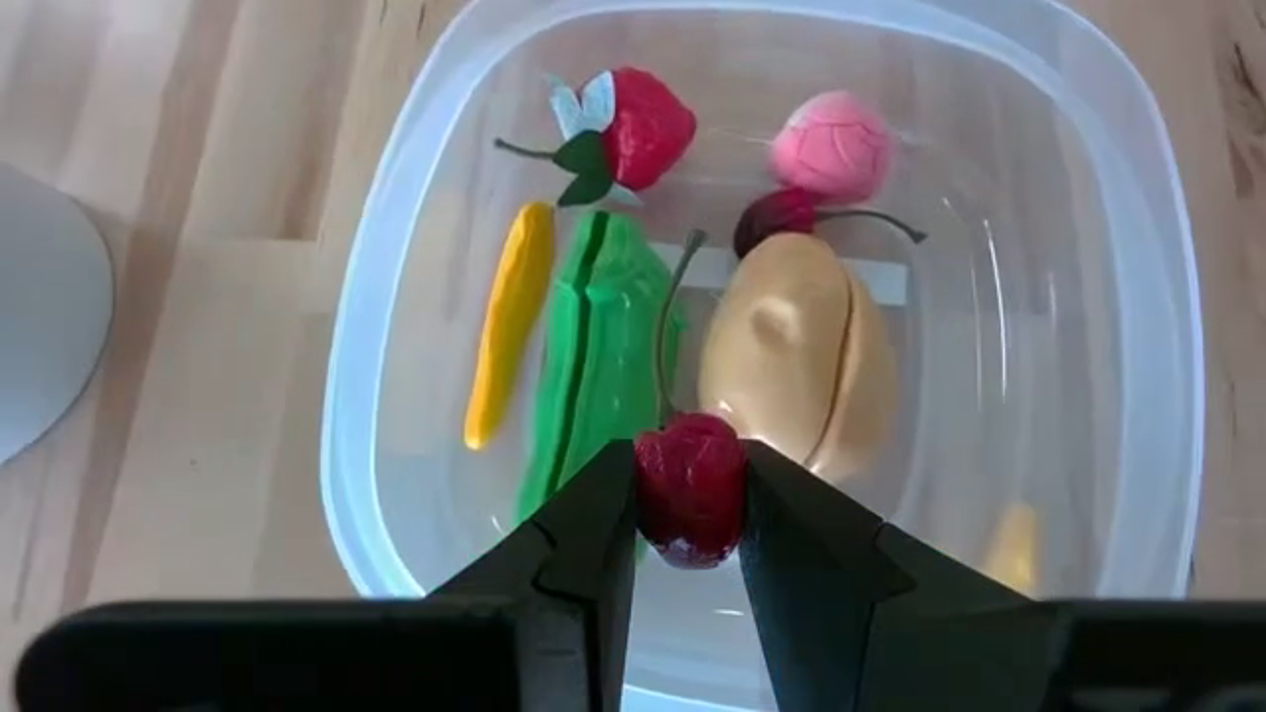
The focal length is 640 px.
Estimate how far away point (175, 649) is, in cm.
3.6
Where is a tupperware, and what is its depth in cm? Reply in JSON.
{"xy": [1039, 303], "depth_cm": 17.7}
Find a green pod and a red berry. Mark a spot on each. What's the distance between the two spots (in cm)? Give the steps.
Green pod: at (608, 293), depth ≈ 14.8 cm
Red berry: at (693, 461), depth ≈ 9.3 cm
Offset in the image plane ≈ 3.4 cm
Depth offset = 14.8 − 9.3 = 5.5 cm
Distance = √(offset in the image plane² + depth offset²) = √(3.4² + 5.5²) = 6.5 cm
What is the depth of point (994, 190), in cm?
18.6
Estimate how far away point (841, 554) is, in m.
0.068
